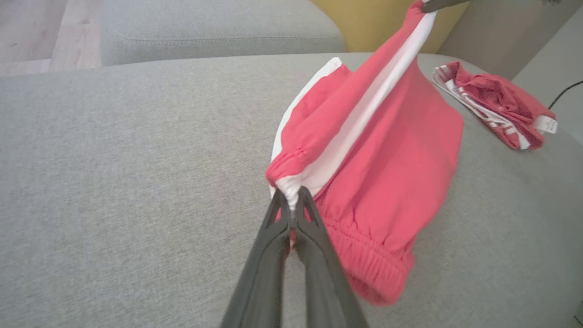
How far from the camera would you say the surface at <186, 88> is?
about 26.4 centimeters
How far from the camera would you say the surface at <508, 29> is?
about 57.6 centimeters
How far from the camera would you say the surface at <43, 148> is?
about 18.2 centimeters
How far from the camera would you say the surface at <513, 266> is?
about 20.5 centimeters
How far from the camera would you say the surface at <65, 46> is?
about 88.8 centimeters
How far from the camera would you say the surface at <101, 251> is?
about 14.1 centimeters
